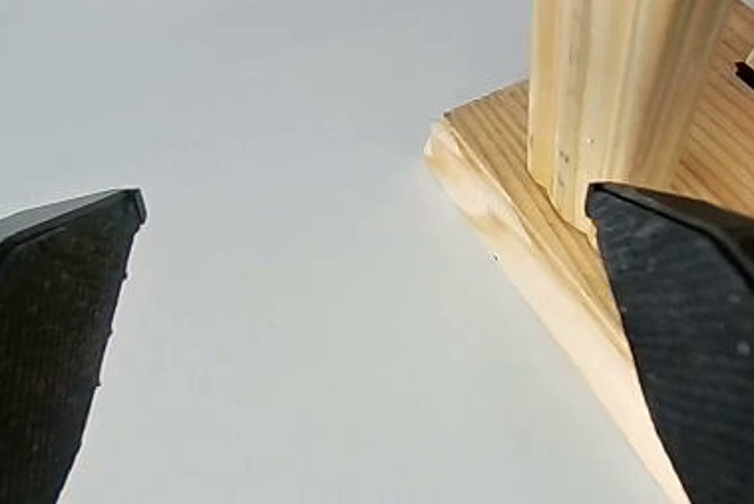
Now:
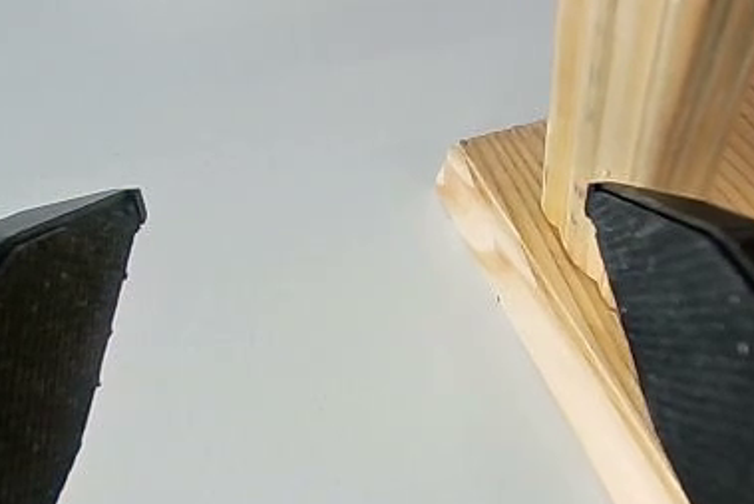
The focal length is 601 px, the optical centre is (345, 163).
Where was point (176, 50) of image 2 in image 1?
[144, 47]
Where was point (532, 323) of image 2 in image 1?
[530, 278]
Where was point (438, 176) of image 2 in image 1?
[425, 148]
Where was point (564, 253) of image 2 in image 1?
[553, 211]
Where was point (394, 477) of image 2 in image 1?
[423, 435]
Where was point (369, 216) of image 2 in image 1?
[362, 193]
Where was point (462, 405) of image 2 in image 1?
[475, 361]
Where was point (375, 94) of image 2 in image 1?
[350, 71]
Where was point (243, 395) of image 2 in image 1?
[271, 382]
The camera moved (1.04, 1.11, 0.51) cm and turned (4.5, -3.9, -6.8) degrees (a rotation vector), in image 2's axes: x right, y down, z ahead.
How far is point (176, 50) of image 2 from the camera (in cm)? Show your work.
Match in image 1: (144, 47)
Lens distortion: small
Corrected for the turn = (144, 47) rotated by (-4.5, 3.9, 6.8) degrees = (203, 77)
Shift in x = 203 - 176 = 27 px
Pixels from centre = 203 - 345 = -142 px
Depth = (focal length * move right - pixels from centre * move ahead) / shift = (601 * 1.04 - (-142) * 0.51) / 27 = (625.04 - (-72.42)) / 27 = 697.46 / 27 = 25.8 cm
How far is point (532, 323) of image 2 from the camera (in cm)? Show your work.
Match in image 1: (530, 278)
Lens distortion: small
Corrected for the turn = (530, 278) rotated by (-4.5, 3.9, 6.8) degrees = (561, 356)
Shift in y = 356 - 323 = 33 px
Pixels from centre = 356 - 163 = 193 px
Depth = (focal length * move down - pixels from centre * move ahead) / shift = (601 * 1.11 - 193 * 0.51) / 33 = (667.11 - 98.43) / 33 = 568.68 / 33 = 17.2 cm
